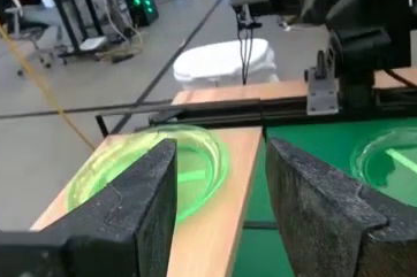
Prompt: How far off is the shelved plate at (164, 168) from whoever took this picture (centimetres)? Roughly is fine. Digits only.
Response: 8

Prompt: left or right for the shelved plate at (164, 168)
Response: left

